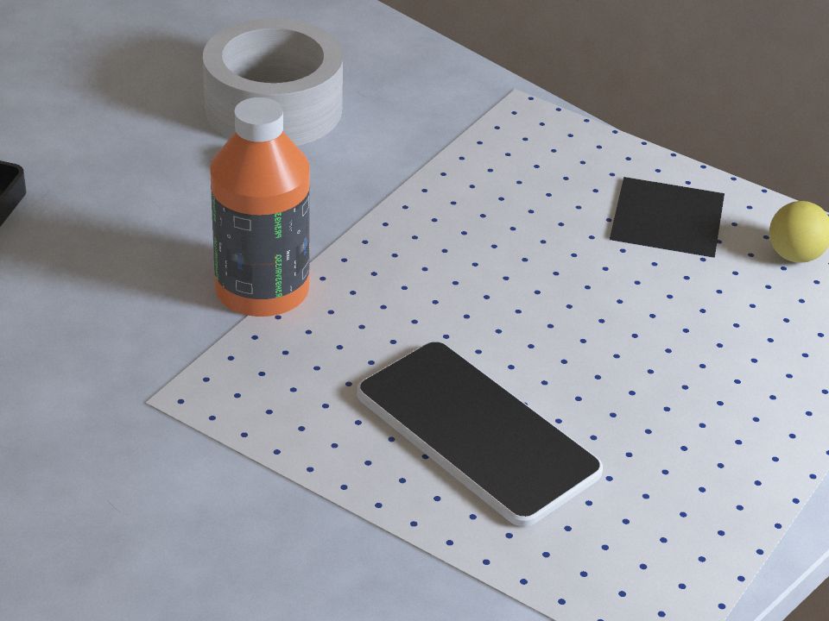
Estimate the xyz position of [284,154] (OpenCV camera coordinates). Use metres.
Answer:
(-0.081, -0.097, 1.098)

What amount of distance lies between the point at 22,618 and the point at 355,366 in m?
0.275

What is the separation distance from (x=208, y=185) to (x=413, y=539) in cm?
36.8

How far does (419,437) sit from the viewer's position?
1.067 meters

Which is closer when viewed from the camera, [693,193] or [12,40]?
[693,193]

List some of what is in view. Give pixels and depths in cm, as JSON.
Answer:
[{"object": "ball", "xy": [800, 231], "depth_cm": 119.6}, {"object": "phone", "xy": [480, 433], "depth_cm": 107.1}]

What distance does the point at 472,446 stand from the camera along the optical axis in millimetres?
1063

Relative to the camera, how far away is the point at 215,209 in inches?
44.13

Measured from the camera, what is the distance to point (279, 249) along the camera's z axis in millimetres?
1125

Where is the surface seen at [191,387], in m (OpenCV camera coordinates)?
(-0.140, 0.049, 1.104)

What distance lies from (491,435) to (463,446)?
0.067 feet

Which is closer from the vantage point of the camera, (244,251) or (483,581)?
(483,581)

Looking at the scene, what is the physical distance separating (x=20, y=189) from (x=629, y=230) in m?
0.431

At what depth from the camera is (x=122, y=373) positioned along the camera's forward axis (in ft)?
3.649

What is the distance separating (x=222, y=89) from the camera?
50.67 inches

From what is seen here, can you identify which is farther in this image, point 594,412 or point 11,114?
point 11,114

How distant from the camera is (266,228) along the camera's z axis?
1111 millimetres

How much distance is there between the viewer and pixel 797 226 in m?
1.197
